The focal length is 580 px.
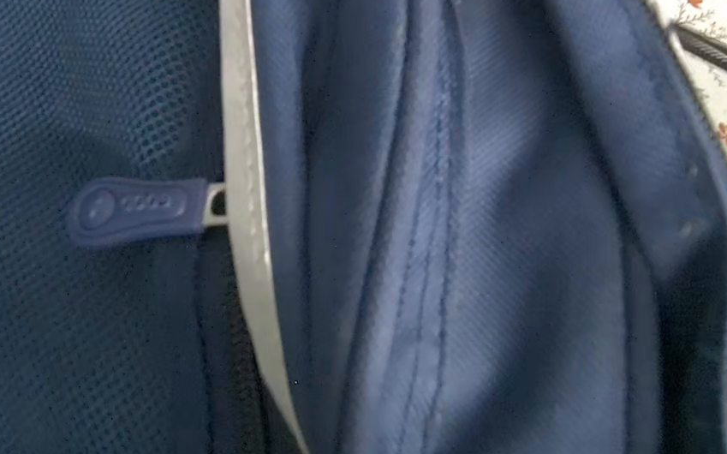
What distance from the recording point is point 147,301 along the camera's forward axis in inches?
4.61

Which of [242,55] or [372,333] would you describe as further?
[242,55]

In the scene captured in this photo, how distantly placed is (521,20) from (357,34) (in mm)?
36

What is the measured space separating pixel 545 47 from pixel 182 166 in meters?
0.077

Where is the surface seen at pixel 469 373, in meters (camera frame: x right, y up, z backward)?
(0.018, -0.023, -0.104)

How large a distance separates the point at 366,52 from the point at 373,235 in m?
0.032

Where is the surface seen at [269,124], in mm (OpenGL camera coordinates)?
(-17, 18, -102)

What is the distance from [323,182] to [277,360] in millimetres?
29

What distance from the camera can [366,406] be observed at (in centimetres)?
8.5

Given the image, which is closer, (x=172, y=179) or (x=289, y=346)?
(x=289, y=346)

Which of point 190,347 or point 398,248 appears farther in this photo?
point 190,347

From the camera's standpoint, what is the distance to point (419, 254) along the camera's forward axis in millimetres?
95

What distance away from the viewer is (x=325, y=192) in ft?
0.321

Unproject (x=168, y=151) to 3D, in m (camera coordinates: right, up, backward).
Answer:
(-0.042, 0.015, -0.120)

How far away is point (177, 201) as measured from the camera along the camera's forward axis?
0.114 metres

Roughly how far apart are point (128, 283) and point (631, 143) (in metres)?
0.100

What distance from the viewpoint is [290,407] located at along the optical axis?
0.314 ft

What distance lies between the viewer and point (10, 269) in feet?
0.401

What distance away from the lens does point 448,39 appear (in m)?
0.100

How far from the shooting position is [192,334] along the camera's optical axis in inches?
4.47
